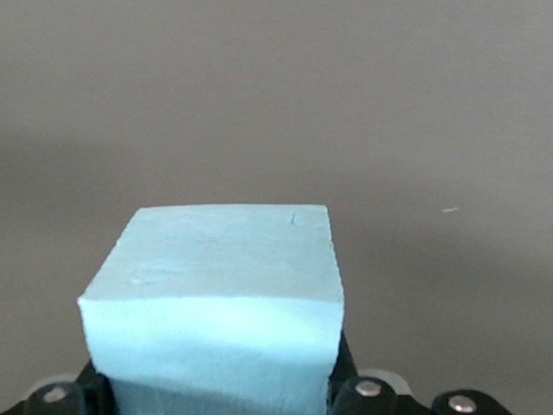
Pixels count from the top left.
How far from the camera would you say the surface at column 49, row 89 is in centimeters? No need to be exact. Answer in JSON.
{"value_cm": 37}
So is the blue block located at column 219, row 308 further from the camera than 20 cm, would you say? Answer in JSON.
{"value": false}
